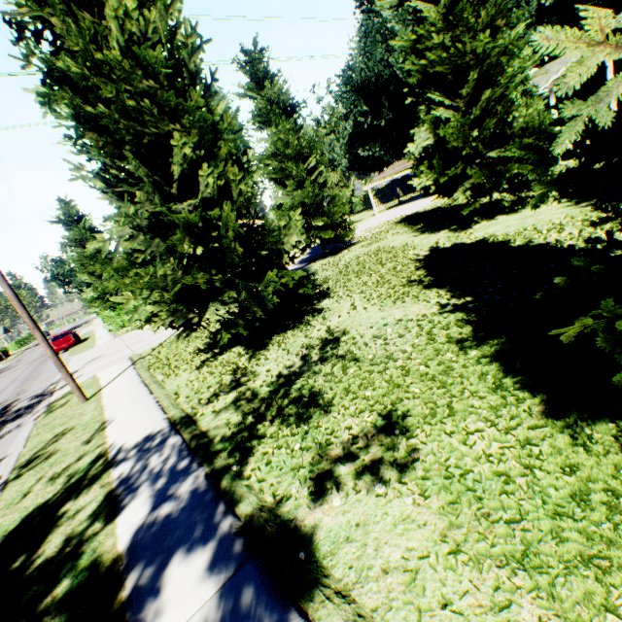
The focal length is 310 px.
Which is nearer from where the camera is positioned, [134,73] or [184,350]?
[134,73]

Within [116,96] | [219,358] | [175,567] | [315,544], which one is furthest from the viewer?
[219,358]

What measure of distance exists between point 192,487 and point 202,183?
5957mm

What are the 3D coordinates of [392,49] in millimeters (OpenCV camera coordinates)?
(9859, -31819, 37781)

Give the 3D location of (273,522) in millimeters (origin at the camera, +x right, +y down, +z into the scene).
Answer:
(-386, 2182, 3211)

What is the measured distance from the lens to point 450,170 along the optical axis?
38.3 ft

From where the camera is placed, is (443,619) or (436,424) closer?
(443,619)

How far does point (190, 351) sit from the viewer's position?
11.0m

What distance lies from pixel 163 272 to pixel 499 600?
674cm

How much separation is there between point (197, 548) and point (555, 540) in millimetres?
3195

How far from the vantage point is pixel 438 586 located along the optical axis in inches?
89.1

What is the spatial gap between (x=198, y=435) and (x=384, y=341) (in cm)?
381

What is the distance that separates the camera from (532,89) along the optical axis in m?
17.6

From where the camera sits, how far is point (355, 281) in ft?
38.1

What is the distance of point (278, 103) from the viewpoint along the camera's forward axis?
17562 millimetres

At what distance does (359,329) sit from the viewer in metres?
7.21

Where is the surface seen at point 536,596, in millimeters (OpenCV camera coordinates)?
(1463, 1847, 2014)

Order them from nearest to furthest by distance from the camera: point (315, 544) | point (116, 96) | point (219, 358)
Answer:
point (315, 544) < point (116, 96) < point (219, 358)

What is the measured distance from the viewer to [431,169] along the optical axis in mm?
12648

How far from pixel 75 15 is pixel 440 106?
11351 millimetres

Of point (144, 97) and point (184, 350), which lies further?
point (184, 350)

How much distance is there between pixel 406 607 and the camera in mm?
2221

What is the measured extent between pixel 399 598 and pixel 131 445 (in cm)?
547
